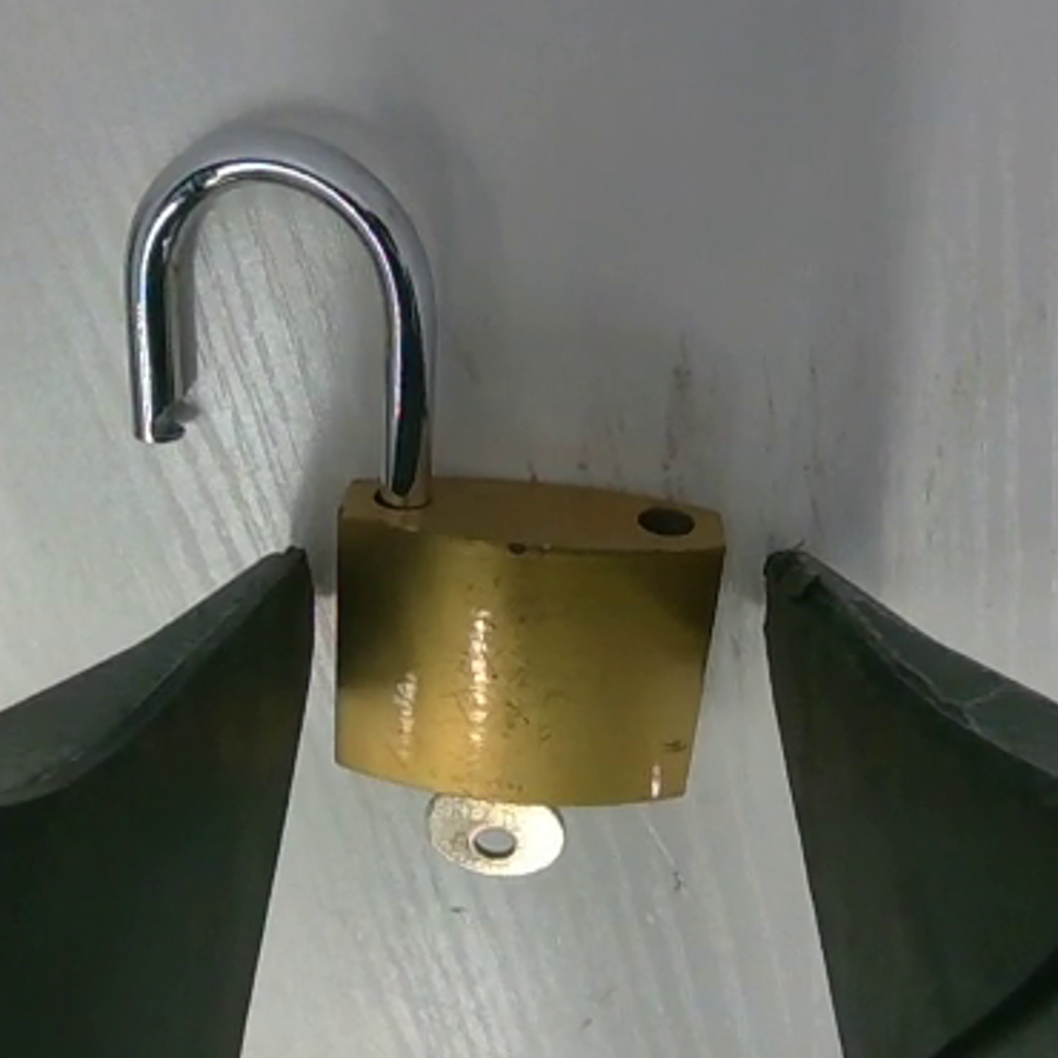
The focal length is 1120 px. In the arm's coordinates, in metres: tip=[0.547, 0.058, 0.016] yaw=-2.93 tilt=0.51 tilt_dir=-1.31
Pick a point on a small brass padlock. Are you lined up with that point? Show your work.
Small brass padlock: pixel (524, 621)
Where the gripper would land: (537, 572)
Gap right in the image ≈ -0.001 m
Gap up in the image ≈ 0.000 m
Image right, in the arm's axes = (cos(yaw), sin(yaw)) = (cos(-2.93), sin(-2.93)) = (-0.978, -0.210)
Image up, in the arm's axes = (-sin(yaw), cos(yaw)) = (0.210, -0.978)
Move = gap right · image right + gap up · image up = -0.001 · (-0.978, -0.210) + 0.000 · (0.210, -0.978) = (0.001, 0.000) m
Goal = tip + move = (0.547, 0.058) + (0.001, 0.000) = (0.548, 0.058) m
Length of the move = √(0.001² + 0.000²) = 0.001 m
Lined up (within 0.02 m)? 0.001 < 0.02, so yes
